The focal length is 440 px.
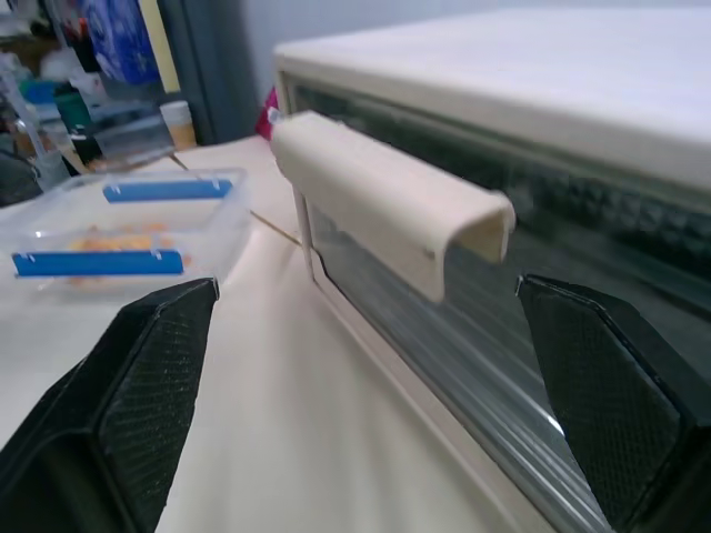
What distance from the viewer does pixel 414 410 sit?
259 mm

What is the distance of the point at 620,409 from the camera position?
6.6 centimetres

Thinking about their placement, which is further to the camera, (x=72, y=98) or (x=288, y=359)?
(x=72, y=98)

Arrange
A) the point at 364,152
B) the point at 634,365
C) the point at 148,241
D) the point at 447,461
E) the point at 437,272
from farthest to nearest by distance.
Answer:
the point at 148,241
the point at 447,461
the point at 364,152
the point at 437,272
the point at 634,365

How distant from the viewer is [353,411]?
26.3cm

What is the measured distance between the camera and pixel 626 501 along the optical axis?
65mm

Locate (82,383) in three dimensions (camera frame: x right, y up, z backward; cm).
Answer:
(-3.7, -1.7, -6.0)

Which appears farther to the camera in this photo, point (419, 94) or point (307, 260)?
point (307, 260)

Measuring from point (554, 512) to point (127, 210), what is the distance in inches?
18.81

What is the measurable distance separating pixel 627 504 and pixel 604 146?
7.8 cm

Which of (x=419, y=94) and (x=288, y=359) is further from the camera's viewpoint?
(x=288, y=359)

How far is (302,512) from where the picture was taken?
21.6cm

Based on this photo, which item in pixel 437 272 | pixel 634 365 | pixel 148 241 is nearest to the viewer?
pixel 634 365

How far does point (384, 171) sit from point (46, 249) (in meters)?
0.338

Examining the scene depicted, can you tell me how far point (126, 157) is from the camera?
1046 mm

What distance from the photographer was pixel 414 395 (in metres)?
0.226

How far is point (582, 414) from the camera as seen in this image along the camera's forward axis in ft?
0.246

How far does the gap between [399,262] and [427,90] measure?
0.066m

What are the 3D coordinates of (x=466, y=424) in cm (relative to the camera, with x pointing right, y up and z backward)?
(5.4, -7.4, -20.2)

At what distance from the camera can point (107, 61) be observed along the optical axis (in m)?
1.047

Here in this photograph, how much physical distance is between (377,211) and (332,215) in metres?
0.042

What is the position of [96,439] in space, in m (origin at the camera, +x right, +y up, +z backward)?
(-0.032, -0.022, -0.055)

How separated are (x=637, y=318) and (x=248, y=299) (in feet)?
1.097
